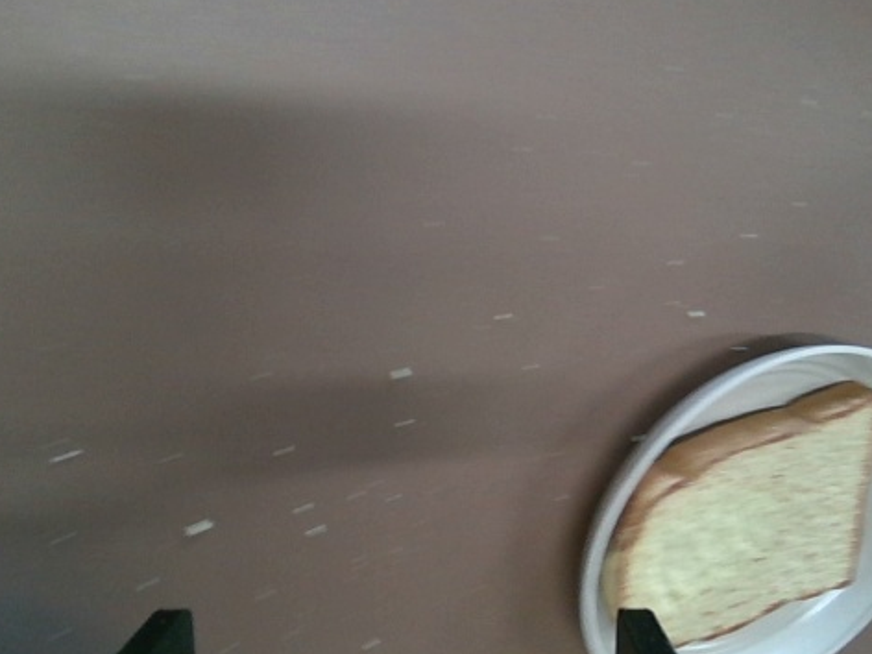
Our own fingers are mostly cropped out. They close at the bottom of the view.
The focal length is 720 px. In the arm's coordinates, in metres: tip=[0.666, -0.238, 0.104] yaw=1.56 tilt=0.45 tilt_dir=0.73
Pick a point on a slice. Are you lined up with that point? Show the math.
Slice: pixel (739, 525)
Where the gripper would land: (326, 401)
Error right in the image ≈ 0.192 m
Error up in the image ≈ -0.098 m
Image right, in the arm's axes = (cos(yaw), sin(yaw)) = (cos(1.56), sin(1.56)) = (0.011, 1.000)
Image up, in the arm's axes = (-sin(yaw), cos(yaw)) = (-1.000, 0.011)
Move = error right · image right + error up · image up = 0.192 · (0.011, 1.000) + (-0.098) · (-1.000, 0.011) = (0.100, 0.191) m
New position = tip + move = (0.666, -0.238) + (0.100, 0.191) = (0.766, -0.047) m
Distance to move = √(0.100² + 0.191²) = 0.216 m
Lined up (within 0.02 m)? 0.216 ≥ 0.02, so no
